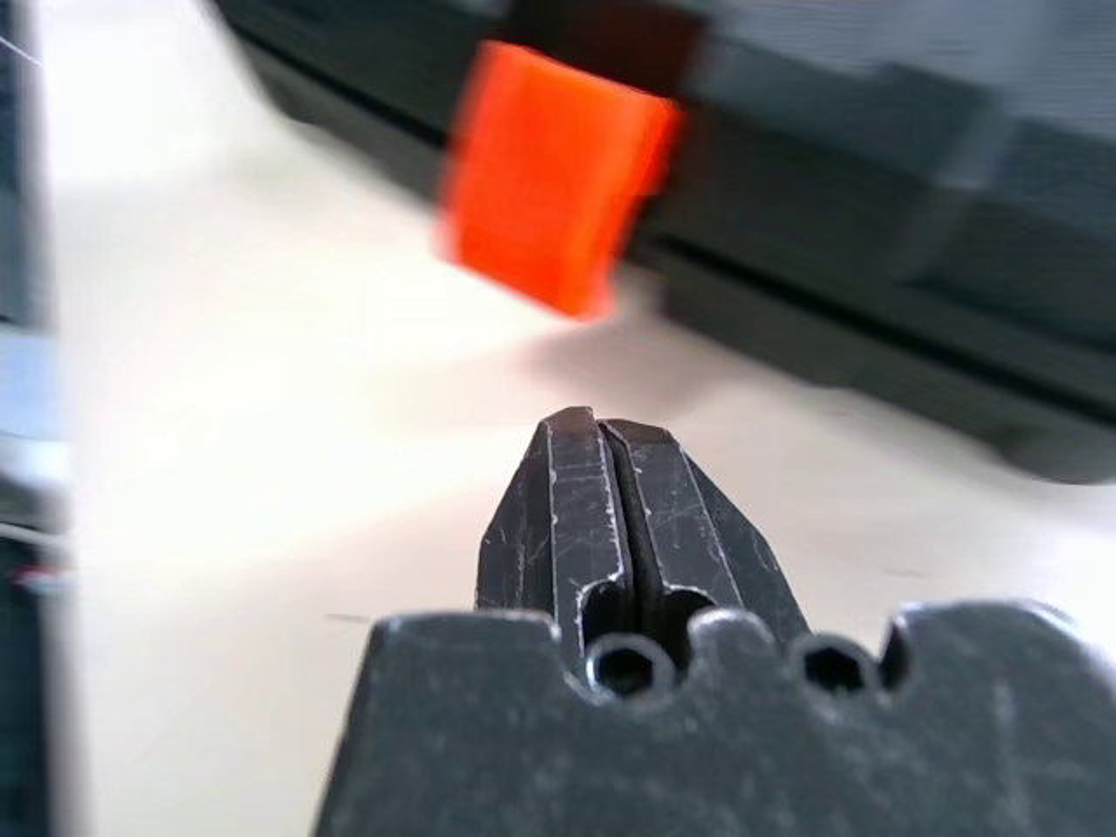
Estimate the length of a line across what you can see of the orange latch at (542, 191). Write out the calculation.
Real size ≈ 3.4 cm
Edges: (508, 288), (586, 72)
Size in pixels = √((586 - 508)² + (288 - 72)²) = 230 px
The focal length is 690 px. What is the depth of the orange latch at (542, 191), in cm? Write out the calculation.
Depth = focal length · real size / size in pixels = 690 · 3.4 / 230 = 10.2 cm
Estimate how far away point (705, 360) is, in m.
0.144
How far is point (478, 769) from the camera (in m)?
0.042
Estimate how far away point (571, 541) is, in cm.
6.6
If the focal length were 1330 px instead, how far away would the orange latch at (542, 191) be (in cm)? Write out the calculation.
Depth = focal length · real size / size in pixels = 1330 · 3.4 / 230 = 19.7 cm
